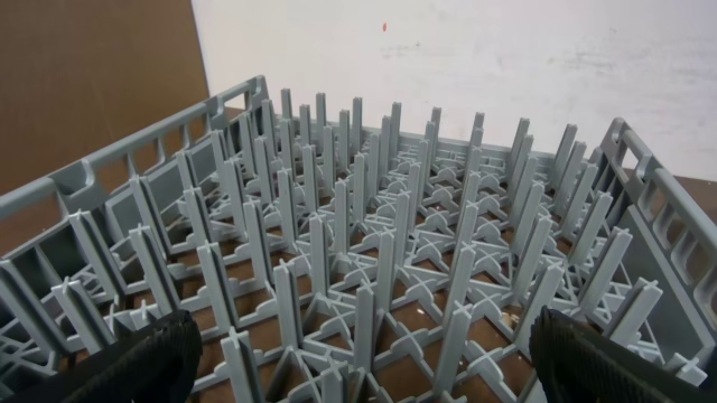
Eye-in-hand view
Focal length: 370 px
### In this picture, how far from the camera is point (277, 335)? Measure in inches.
About 11.0in

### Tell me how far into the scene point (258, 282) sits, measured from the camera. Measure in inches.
About 12.5in

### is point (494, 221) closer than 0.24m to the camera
No

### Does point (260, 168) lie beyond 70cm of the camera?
No

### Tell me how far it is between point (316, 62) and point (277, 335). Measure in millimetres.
About 477mm

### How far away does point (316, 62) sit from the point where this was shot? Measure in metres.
About 0.614m

